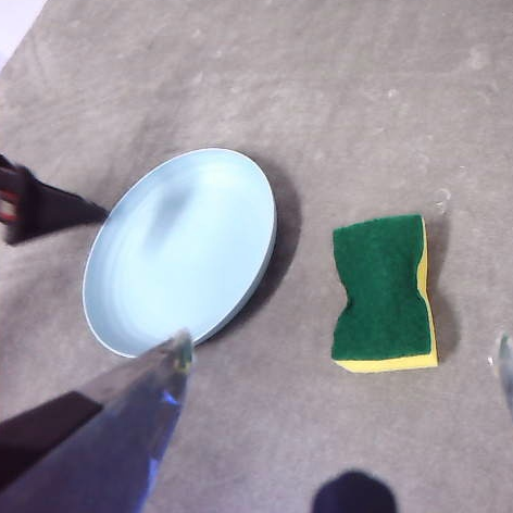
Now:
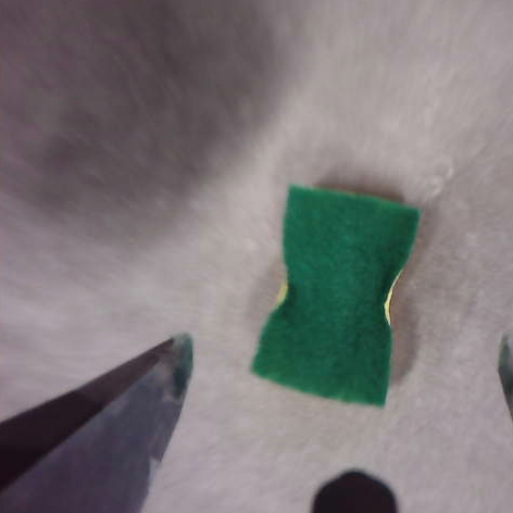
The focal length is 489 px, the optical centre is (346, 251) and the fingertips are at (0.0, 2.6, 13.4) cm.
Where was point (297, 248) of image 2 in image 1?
[344, 266]
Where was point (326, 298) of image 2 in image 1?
[371, 289]
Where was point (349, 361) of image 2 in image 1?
[395, 325]
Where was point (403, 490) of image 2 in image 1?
[482, 437]
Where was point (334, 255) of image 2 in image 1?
[368, 260]
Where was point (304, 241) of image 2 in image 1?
[348, 259]
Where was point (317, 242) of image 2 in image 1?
[356, 256]
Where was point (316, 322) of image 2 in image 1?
[368, 307]
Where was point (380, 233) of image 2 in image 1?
[397, 236]
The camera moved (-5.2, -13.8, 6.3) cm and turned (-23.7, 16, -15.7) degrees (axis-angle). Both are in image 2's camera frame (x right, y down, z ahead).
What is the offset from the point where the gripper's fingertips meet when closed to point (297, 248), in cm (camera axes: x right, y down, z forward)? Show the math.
Same point in image 1: (344, 266)
Lens distortion: small
With the camera's turn undone = (344, 266) rotated by (23.7, -16, 15.7) degrees = (223, 29)
Parallax in y = 29 - 248 = -219 px
Pixels from centre = 29 - 251 = -222 px
Depth = (focal length * move down - pixels from centre * move ahead) / parallax = (489 * (-13.8) - (-222) * 6.3) / (-219) = (-6748.2 - (-1398.6)) / (-219) = -5349.6 / (-219) = 24.4 cm
Right of the camera = (x - centre x) * depth / focal length = (297 - 346) * 24.4 / 489 = -2.4 cm
Down from the camera = (y - centre y) * depth / focal length = (248 - 251) * 24.4 / 489 = -0.1 cm
From the fingertips = (right, down, depth) - fingertips = (-2.4, -0.1, 24.4) - (0.0, 2.6, 13.4) = (-2.4, -2.7, 11.0) cm
Between the fingers? no
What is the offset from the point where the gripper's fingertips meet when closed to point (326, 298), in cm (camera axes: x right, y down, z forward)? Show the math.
Same point in image 1: (371, 289)
Lens distortion: small
With the camera's turn undone = (371, 289) rotated by (23.7, -16, 15.7) degrees = (247, 65)
Parallax in y = 65 - 298 = -233 px
Pixels from centre = 65 - 251 = -186 px
Depth = (focal length * move down - pixels from centre * move ahead) / parallax = (489 * (-13.8) - (-186) * 6.3) / (-233) = (-6748.2 - (-1171.8)) / (-233) = -5576.4 / (-233) = 23.9 cm
Right of the camera = (x - centre x) * depth / focal length = (326 - 346) * 23.9 / 489 = -1.0 cm
Down from the camera = (y - centre y) * depth / focal length = (298 - 251) * 23.9 / 489 = 2.3 cm
From the fingertips = (right, down, depth) - fingertips = (-1.0, 2.3, 23.9) - (0.0, 2.6, 13.4) = (-1.0, -0.3, 10.5) cm
Between the fingers? no
